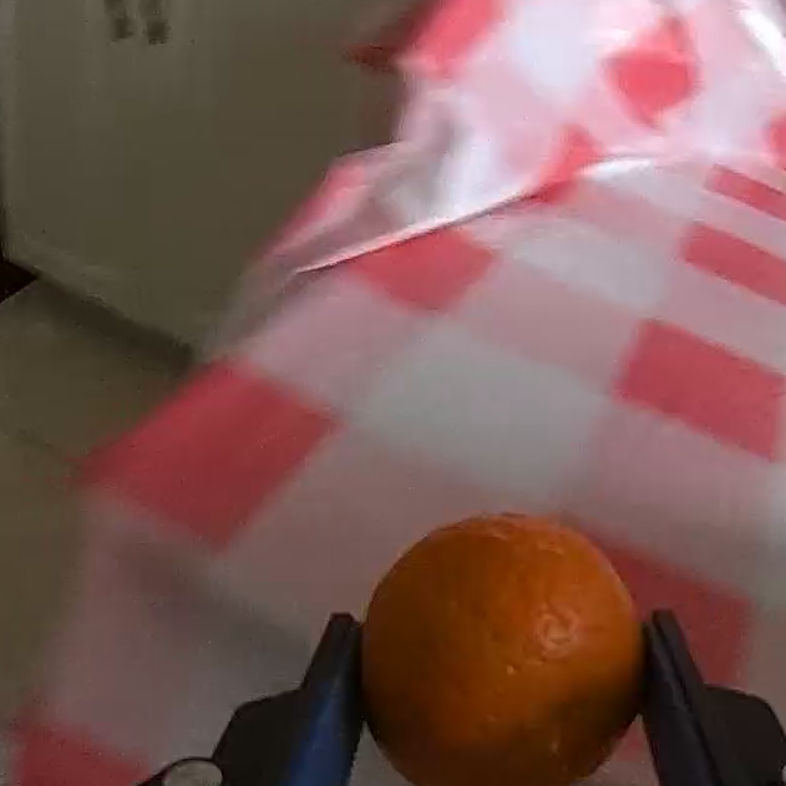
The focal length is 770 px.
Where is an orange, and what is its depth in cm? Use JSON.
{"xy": [498, 628], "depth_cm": 9.9}
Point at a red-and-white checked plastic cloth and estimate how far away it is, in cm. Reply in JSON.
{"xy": [609, 290], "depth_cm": 27.9}
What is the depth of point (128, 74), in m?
0.834
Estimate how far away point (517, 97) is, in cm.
29.3
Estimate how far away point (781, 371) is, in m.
0.266
